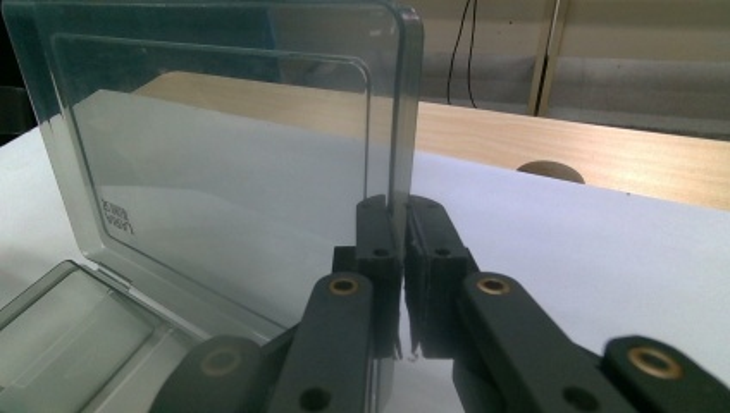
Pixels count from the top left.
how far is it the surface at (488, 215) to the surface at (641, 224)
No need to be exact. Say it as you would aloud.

eight centimetres

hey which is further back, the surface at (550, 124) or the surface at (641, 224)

the surface at (550, 124)

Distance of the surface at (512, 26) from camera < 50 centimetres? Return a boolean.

false

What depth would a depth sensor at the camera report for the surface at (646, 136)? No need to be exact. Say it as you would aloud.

thirty centimetres

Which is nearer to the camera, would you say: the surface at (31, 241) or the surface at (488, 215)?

the surface at (488, 215)

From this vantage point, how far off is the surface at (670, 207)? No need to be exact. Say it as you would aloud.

twenty-two centimetres

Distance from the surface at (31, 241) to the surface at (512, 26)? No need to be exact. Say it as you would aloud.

one hundred thirty-four centimetres

